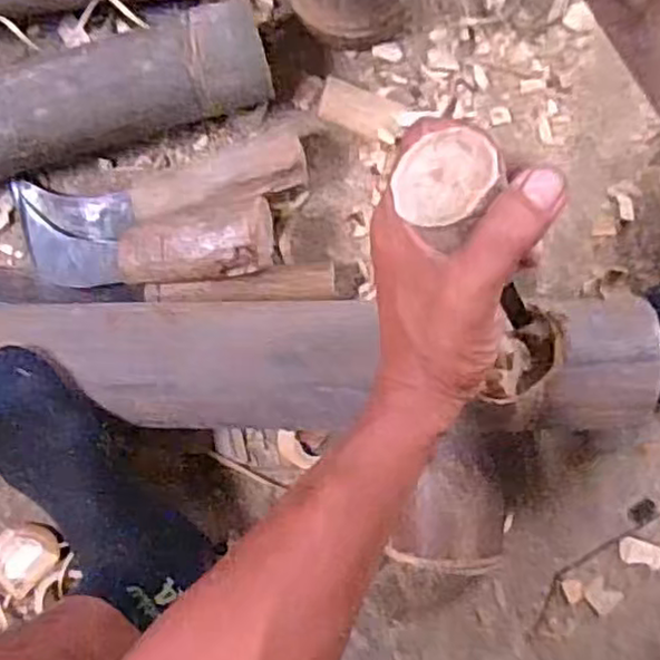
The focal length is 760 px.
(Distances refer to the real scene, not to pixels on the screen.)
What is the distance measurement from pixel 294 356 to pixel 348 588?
7.52 inches

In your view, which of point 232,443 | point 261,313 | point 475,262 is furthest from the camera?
point 232,443

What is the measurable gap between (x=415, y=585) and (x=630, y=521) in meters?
0.16

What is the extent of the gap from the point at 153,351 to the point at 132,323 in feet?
0.07

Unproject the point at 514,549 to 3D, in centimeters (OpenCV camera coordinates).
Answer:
(13.8, 16.5, 57.3)

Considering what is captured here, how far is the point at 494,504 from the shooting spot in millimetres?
535

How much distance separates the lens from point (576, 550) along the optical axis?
0.57m

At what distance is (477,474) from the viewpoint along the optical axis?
524 mm

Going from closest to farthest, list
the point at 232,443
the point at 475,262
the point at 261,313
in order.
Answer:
the point at 475,262
the point at 261,313
the point at 232,443

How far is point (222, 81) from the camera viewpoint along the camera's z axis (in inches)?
20.90

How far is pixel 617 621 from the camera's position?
0.57m

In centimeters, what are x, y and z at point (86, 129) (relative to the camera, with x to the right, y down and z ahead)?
(-16.8, -13.6, 53.0)

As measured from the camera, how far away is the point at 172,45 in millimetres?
512

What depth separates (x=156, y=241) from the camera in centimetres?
52.7

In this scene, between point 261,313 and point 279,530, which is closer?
point 279,530

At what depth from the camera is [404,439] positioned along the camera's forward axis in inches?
14.15

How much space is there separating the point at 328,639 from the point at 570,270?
35.4 centimetres

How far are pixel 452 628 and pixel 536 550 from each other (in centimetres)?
8.8

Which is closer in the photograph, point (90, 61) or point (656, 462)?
point (90, 61)

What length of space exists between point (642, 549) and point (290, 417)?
276mm

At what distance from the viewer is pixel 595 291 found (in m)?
0.57

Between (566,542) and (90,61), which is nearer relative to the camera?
(90,61)

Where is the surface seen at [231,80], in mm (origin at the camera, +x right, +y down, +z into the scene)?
(-68, -165, 535)
